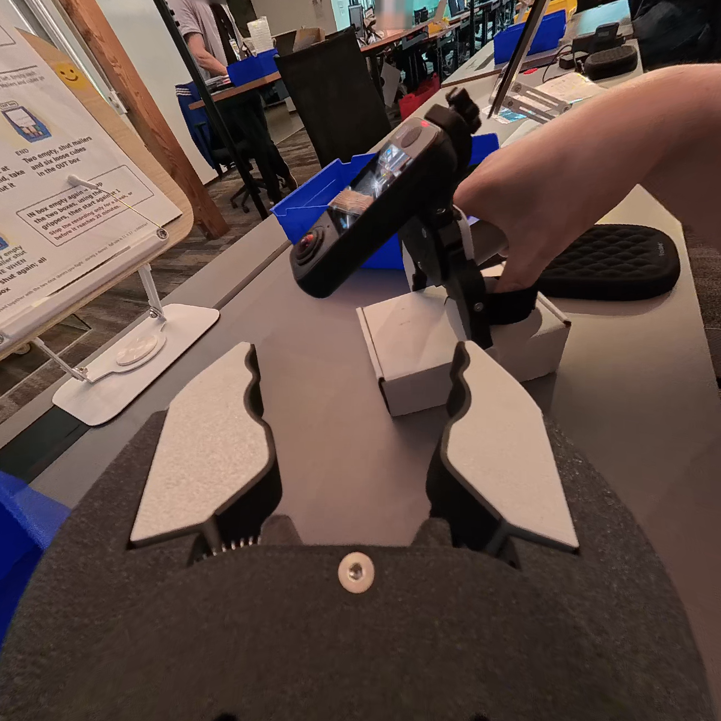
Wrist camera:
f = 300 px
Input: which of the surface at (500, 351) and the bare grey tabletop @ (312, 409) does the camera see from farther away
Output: bare grey tabletop @ (312, 409)
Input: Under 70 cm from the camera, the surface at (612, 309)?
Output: yes
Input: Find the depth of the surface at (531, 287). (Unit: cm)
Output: 19.7
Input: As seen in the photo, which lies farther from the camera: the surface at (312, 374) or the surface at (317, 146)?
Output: surface at (317, 146)
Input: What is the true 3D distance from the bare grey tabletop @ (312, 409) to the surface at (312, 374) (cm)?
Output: 4.8
